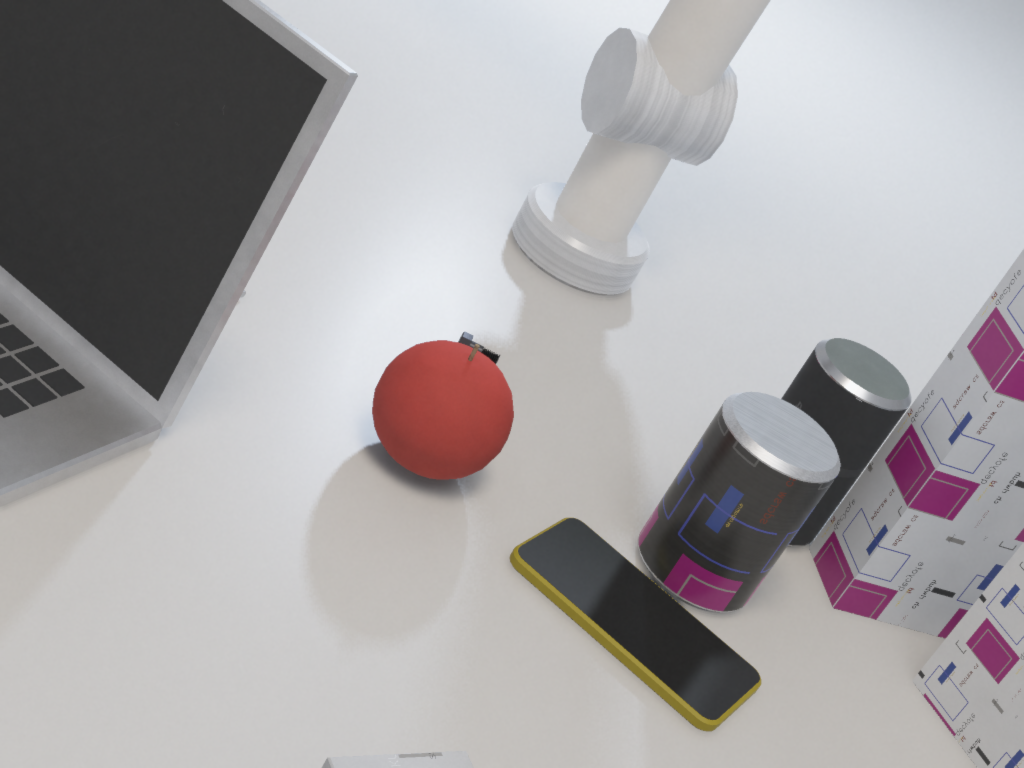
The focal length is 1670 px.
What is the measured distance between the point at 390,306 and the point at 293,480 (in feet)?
0.701

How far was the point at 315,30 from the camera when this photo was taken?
1359 millimetres

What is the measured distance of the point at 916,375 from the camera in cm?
134.2

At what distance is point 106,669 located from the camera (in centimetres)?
72.1

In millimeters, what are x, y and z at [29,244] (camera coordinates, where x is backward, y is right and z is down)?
(-871, -251, -73)

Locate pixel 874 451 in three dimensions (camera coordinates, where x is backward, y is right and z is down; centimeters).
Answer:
(-101.2, 21.9, 4.1)

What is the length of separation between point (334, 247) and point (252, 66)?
305 millimetres

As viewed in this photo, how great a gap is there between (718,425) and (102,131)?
0.361 meters

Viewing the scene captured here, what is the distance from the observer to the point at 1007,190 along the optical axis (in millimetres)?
1845

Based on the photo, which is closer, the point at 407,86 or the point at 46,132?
the point at 46,132

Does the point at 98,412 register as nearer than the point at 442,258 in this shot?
Yes

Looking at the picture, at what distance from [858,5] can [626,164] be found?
1.159 m

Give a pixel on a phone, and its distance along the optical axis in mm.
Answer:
[637,622], 901 mm

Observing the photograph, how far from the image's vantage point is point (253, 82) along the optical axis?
31.36 inches

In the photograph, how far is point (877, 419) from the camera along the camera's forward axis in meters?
0.988

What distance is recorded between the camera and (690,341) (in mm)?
1213

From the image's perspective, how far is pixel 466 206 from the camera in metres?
1.227
